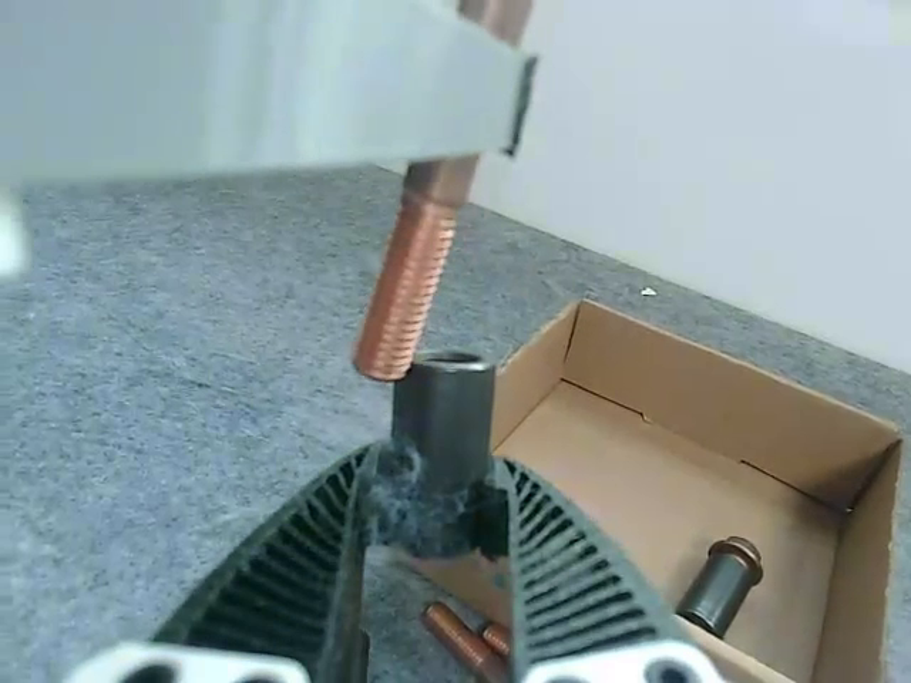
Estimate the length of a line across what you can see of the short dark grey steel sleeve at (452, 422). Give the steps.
Physical span: about 1.7 cm
Endpoints: (393, 419), (491, 424)
Span in the image = sqrt((491 - 393)^2 + (424 - 419)^2) = 98 px
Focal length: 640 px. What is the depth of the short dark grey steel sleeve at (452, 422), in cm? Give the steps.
Distance = focal length * physical span / span in the image = 640 * 1.7 / 98 = 11.1 cm
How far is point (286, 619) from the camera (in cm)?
8.2
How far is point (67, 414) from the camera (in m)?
0.291
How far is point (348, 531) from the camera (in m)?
0.098
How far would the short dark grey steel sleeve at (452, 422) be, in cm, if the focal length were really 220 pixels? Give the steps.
Distance = focal length * physical span / span in the image = 220 * 1.7 / 98 = 3.8 cm
